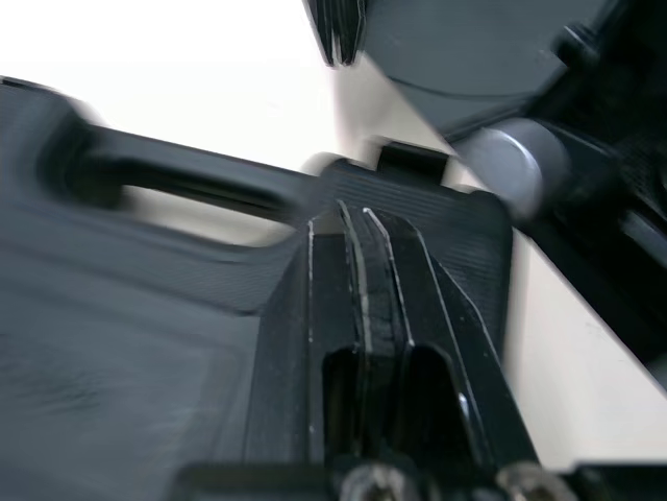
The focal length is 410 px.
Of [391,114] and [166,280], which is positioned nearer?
[166,280]

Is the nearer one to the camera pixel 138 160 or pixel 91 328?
pixel 91 328

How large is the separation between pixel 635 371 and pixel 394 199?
10.8 centimetres

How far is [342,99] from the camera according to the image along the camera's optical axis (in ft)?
0.761

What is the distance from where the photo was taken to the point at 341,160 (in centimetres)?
14.1

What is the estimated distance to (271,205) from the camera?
13.9 centimetres

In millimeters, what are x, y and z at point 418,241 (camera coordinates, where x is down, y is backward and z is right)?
(-2, -78, 16)

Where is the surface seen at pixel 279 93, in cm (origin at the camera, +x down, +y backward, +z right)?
(-9.1, -23.7, -3.2)

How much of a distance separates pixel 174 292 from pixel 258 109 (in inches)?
5.96

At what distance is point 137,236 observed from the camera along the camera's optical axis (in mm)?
120

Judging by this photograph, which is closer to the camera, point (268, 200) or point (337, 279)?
point (337, 279)

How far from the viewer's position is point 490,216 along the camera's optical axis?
0.122m

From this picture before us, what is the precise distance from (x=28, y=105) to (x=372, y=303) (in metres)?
0.151

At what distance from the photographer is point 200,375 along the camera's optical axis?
0.094 meters

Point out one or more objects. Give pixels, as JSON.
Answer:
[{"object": "lid", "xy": [157, 344]}]

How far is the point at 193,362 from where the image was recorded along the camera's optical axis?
97 mm

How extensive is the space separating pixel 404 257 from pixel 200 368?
0.188 feet

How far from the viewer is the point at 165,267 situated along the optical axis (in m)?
0.113
